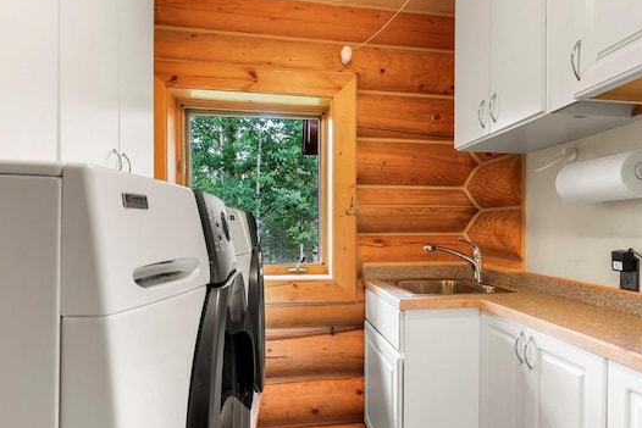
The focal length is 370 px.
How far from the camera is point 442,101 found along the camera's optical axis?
7.07 ft

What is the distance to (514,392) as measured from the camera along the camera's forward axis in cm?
122

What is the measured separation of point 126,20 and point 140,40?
5.8 inches

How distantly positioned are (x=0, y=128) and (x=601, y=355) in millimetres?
1463

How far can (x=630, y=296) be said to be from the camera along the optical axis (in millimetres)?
1219

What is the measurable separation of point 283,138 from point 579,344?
1.83 meters

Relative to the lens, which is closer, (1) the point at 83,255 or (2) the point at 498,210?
(1) the point at 83,255

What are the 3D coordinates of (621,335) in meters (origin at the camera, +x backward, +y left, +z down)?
(-0.94, -0.82, 0.33)

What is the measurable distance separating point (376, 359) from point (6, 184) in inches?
67.8

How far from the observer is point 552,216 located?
5.41ft

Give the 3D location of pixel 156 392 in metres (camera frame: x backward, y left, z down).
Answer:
(-0.41, 0.18, 0.20)

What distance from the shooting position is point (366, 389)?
198cm

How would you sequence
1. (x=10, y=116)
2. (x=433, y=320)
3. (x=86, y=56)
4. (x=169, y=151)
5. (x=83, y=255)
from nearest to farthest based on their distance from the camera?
(x=83, y=255) < (x=10, y=116) < (x=86, y=56) < (x=433, y=320) < (x=169, y=151)

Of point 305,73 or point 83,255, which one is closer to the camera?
point 83,255

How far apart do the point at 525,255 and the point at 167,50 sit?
2.12 meters

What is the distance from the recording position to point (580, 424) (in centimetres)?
94

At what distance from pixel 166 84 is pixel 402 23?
4.42ft

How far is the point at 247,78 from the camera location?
200cm

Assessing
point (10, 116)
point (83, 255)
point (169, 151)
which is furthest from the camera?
point (169, 151)

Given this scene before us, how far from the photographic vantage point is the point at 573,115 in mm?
1195

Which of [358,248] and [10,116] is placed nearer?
[10,116]

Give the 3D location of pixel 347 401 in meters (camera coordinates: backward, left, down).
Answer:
(-2.04, -0.15, 1.06)

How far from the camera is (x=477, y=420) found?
1.41m
